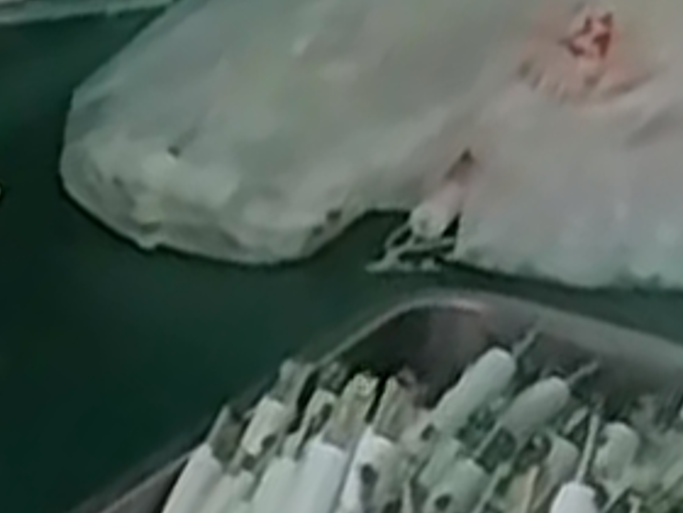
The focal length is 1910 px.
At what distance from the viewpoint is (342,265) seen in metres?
0.89

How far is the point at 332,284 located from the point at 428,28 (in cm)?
16.2

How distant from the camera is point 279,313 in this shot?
890 mm

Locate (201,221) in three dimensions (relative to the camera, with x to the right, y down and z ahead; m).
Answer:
(-0.067, -0.017, 0.916)

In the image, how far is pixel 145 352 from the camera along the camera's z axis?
90.5cm

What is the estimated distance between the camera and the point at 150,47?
3.531 feet

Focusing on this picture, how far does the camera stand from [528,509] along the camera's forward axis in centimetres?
46.5

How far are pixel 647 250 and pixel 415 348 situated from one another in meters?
0.24

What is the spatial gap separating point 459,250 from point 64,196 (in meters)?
0.20

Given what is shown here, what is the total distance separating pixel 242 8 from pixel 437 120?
16.1 centimetres

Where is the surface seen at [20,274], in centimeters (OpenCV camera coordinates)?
(-15.6, 0.9, 92.6)

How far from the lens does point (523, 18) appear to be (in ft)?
3.15

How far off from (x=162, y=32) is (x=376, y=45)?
0.15m

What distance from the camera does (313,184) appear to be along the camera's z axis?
902mm

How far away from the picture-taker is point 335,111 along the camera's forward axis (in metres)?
1.01

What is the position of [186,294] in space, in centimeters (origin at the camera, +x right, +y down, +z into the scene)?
(-7.4, 1.8, 91.0)

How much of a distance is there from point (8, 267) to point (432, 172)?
0.21 m

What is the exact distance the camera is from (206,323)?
903mm
